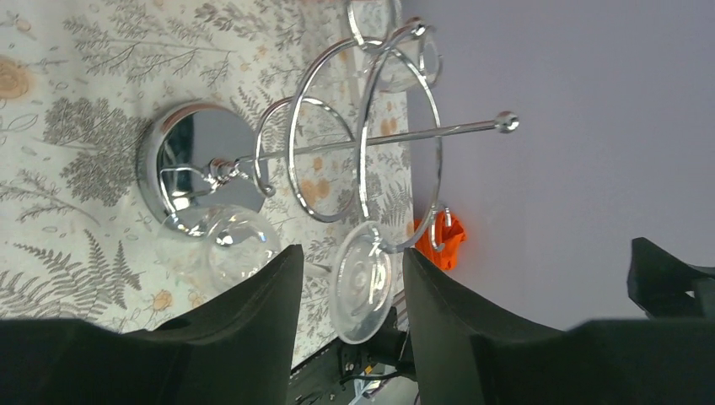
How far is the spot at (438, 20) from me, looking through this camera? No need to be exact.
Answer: approx. 0.84 m
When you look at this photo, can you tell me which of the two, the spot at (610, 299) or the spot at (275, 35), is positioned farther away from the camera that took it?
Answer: the spot at (610, 299)
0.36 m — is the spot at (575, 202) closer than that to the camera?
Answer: no
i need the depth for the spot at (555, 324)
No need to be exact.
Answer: approx. 0.80 m
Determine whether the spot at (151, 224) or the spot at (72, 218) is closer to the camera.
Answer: the spot at (72, 218)
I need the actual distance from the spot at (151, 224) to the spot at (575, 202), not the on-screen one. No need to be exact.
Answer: approx. 0.76 m
